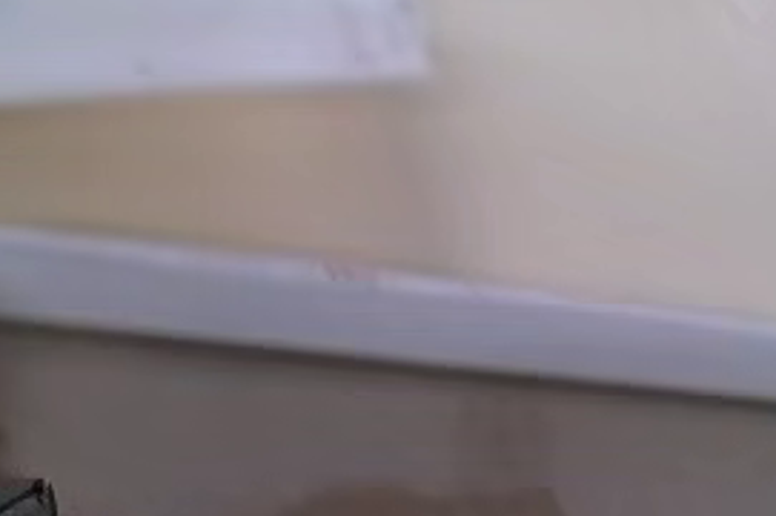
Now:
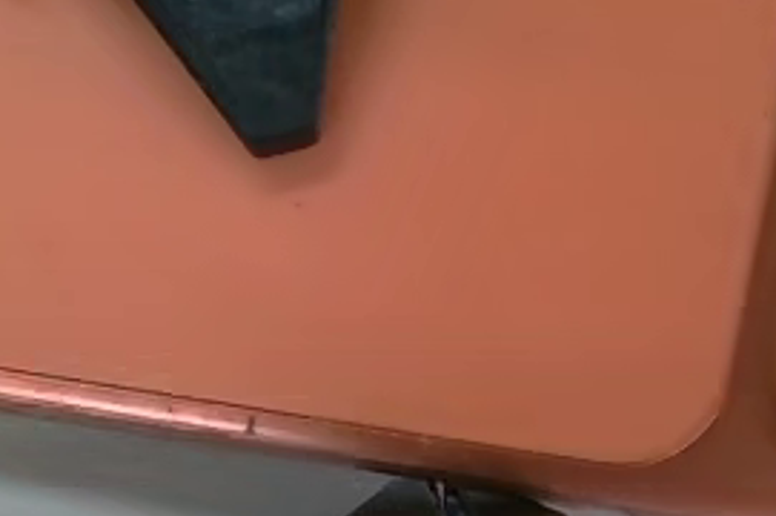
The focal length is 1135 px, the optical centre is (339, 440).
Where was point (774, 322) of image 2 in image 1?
out of view
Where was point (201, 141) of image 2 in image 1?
out of view
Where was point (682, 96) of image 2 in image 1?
out of view
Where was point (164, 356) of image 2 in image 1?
out of view
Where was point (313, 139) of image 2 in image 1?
out of view
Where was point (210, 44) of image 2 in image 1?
out of view
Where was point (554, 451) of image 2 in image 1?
out of view
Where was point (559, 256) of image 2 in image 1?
out of view
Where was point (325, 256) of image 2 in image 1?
out of view
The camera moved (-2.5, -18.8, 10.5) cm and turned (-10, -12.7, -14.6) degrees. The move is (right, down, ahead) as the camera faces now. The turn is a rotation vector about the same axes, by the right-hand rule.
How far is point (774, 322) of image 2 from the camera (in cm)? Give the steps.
Same point in image 1: out of view, so can't triangulate
Estimated depth ≈ 8.7 cm
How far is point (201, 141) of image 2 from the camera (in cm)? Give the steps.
Same point in image 1: out of view, so can't triangulate
Estimated depth ≈ 8.8 cm
